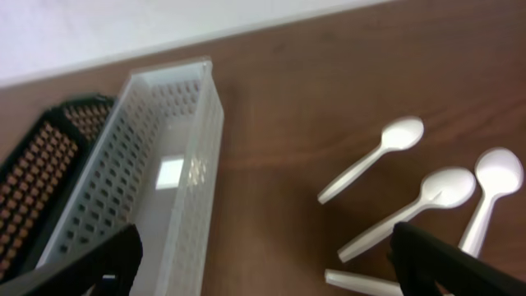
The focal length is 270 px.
Which is closer to the manipulator's fingertips, the white spoon at 499,173 or the white handle at 358,168? That's the white handle.
How big is the gap between the gripper tips and the white basket at 163,128? In inches, please. Around 14.2in, I'd say.
